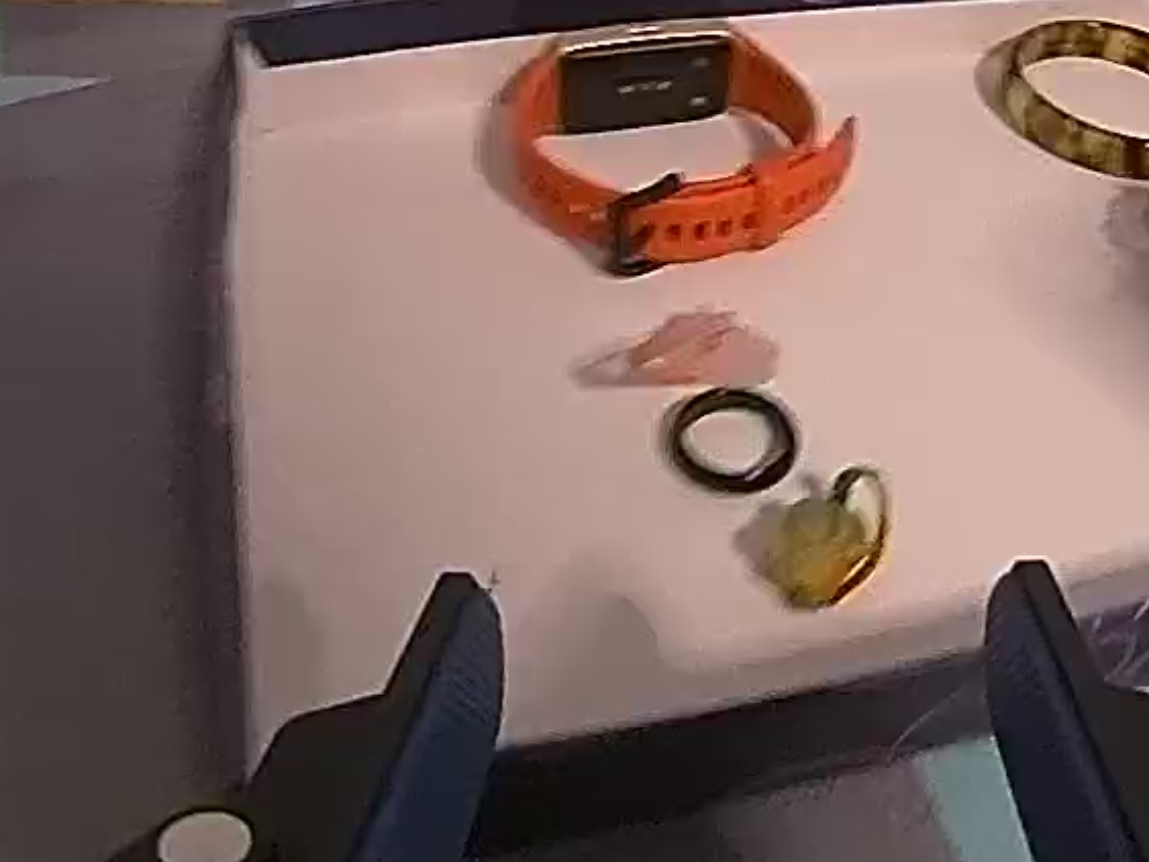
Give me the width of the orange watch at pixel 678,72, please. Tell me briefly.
6.9 cm wide.

